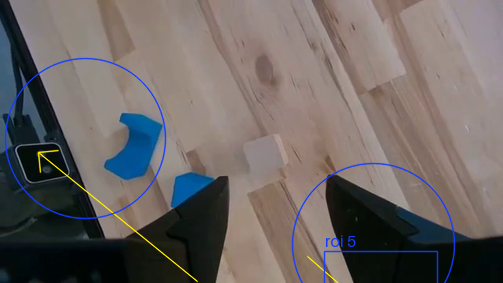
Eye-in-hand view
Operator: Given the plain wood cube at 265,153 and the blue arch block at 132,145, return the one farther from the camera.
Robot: the blue arch block
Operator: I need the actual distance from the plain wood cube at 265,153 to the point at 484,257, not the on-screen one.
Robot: 18.1 centimeters
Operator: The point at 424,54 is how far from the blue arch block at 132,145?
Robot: 29.1 centimeters
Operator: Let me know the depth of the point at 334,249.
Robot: 24.0 centimeters
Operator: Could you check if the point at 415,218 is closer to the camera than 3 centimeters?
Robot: no
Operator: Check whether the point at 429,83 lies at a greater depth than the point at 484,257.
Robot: yes
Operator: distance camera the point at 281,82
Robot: 24.3 centimeters
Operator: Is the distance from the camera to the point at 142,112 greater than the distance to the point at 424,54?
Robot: yes
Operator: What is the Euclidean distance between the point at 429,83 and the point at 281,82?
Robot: 12.6 centimeters
